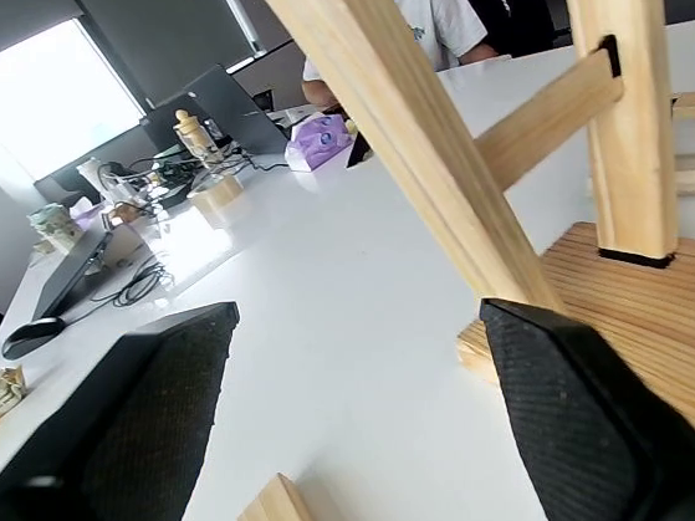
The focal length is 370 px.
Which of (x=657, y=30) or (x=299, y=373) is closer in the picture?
(x=657, y=30)

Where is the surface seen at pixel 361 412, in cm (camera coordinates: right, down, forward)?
(0.9, 10.4, 25.0)

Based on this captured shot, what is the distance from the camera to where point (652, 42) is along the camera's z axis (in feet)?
0.60

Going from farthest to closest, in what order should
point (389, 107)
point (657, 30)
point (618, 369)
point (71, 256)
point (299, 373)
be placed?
point (71, 256) > point (299, 373) > point (657, 30) > point (389, 107) > point (618, 369)

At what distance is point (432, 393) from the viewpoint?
24.0 cm

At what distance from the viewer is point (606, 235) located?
0.23 m

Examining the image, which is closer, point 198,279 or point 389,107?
point 389,107

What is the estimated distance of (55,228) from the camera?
0.94m

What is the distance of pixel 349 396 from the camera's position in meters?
0.27

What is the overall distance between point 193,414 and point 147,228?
40.25 inches

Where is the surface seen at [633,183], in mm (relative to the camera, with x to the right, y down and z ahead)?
(155, -42, 209)

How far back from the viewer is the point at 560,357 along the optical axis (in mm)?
64

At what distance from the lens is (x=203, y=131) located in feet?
4.07

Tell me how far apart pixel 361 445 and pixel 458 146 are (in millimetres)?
185

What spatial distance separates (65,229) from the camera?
37.58 inches

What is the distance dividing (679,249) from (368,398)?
209mm

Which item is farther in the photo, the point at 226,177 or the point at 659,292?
the point at 226,177

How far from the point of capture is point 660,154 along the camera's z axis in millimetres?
198

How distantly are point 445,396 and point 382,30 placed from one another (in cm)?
20.1

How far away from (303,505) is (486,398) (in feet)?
0.41

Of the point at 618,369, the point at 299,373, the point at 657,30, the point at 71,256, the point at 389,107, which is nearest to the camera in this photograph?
the point at 618,369

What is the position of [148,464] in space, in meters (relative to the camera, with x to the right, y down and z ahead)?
(-0.032, 0.033, 0.059)

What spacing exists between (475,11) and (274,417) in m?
1.17
